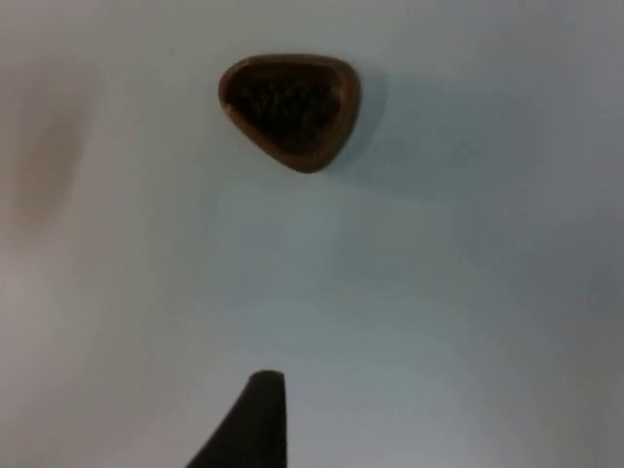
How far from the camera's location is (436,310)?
362 mm

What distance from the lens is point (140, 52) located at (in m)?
0.43

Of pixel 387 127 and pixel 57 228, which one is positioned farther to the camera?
pixel 57 228

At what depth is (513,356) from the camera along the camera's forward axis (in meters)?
0.35

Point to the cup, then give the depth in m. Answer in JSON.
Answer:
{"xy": [291, 109], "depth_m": 0.385}

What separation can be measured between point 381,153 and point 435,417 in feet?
0.55

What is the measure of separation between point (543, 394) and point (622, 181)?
0.434ft

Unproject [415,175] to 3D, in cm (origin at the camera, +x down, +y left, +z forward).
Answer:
(-4.8, -6.6, 37.6)

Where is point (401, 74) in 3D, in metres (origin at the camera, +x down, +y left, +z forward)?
(-0.115, -0.058, 0.387)

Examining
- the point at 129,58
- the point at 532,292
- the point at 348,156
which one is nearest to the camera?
the point at 532,292

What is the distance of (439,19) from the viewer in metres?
0.39

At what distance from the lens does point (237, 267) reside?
0.39m

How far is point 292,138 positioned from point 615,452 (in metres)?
0.26

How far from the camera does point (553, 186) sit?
14.10 inches

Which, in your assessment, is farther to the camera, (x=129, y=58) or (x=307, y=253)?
(x=129, y=58)

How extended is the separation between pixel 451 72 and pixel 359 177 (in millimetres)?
88

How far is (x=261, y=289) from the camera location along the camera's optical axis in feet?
1.27

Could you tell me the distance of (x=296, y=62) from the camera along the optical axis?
1.221 ft
